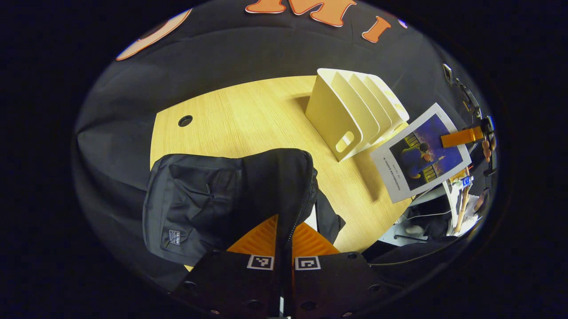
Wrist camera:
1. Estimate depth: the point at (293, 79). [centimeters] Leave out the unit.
53.2
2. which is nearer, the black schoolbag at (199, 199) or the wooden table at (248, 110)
black schoolbag
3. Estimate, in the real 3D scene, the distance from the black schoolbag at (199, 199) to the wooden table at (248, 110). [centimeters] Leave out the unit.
33.5
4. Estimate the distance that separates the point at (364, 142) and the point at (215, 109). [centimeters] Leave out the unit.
49.8
